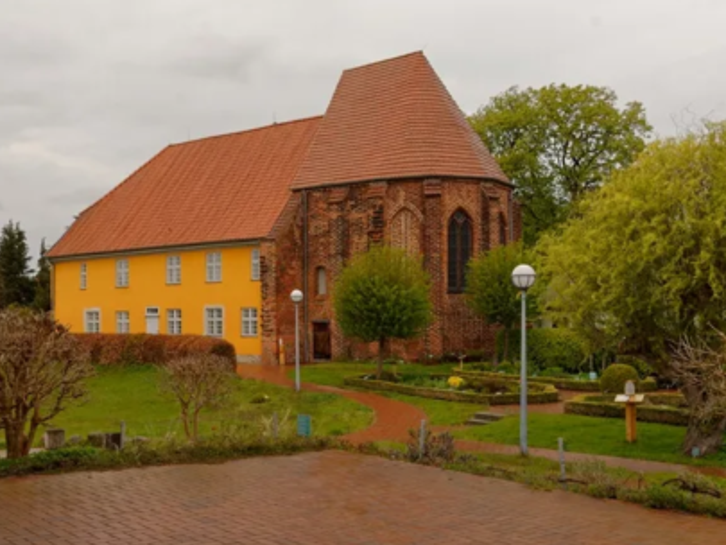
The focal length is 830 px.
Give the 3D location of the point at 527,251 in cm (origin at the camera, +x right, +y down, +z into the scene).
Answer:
(581, -72, 2952)

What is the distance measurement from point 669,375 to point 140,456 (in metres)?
10.3

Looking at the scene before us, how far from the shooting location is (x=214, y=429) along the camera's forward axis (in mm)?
16016

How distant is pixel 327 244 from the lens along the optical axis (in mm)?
36183

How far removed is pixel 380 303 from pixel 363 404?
457 cm

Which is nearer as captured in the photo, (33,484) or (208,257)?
(33,484)

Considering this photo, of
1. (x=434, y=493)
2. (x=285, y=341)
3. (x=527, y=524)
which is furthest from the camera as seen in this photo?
(x=285, y=341)

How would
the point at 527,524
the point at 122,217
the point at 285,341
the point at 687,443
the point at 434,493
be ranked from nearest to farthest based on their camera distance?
the point at 527,524, the point at 434,493, the point at 687,443, the point at 285,341, the point at 122,217

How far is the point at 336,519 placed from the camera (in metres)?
9.36

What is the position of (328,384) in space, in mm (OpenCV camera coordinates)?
(-1193, 3886, 28567)

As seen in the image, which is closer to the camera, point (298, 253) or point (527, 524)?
point (527, 524)

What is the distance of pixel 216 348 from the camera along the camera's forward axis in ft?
94.6

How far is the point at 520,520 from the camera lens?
9.43m

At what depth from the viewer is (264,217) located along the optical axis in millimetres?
36589

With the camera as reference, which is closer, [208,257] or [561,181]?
[208,257]

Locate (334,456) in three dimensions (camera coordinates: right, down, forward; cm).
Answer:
(-51, 323, 1445)

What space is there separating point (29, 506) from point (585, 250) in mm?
11406

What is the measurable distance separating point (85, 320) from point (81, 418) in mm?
22587

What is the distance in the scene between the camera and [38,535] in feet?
27.4

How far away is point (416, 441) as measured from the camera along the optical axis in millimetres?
14030

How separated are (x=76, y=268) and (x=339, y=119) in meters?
17.0

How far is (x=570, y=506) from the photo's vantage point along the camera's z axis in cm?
1036

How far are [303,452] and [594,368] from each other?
18735mm
